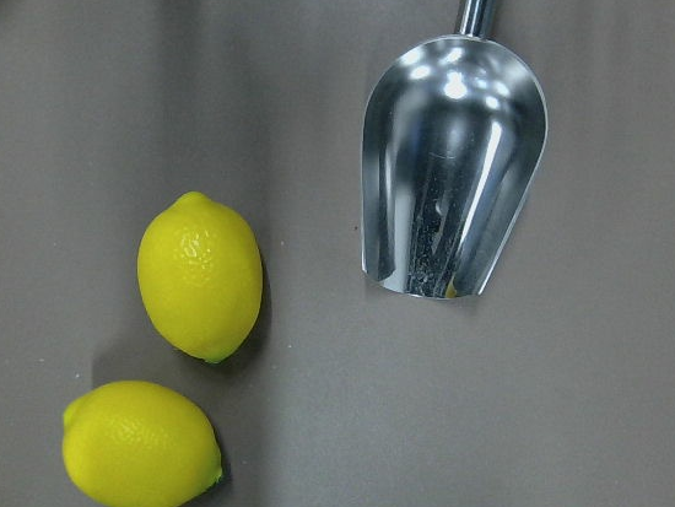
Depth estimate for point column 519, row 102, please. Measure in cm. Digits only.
29
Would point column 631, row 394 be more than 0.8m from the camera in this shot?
No
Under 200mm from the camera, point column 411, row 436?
No
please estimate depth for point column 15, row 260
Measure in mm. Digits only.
363
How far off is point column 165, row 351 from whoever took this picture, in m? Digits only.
0.36
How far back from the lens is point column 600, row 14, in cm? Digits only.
32
